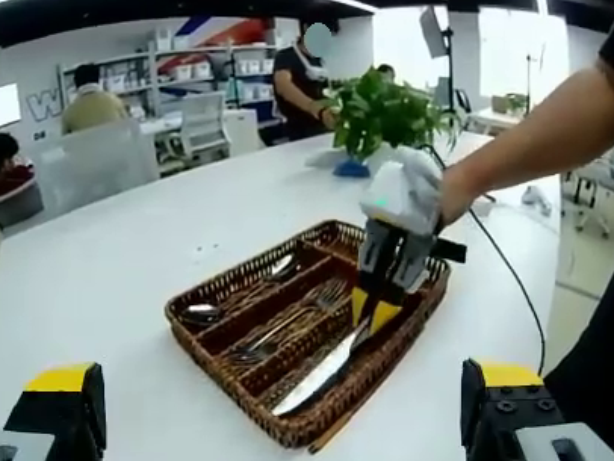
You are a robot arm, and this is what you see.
<question>Camera distance of the point at (35,307)? (in meters)</question>
<answer>0.42</answer>
<question>Out of the point at (390,34) and the wide white round worktop at (135,298), which is closer in?</question>
<answer>wide white round worktop at (135,298)</answer>
<question>which is deeper the point at (443,99) or the point at (425,414)</question>
<answer>point at (443,99)</answer>
<question>Give me the range from the camera to the point at (209,12). (in meters)</question>
<answer>4.06</answer>
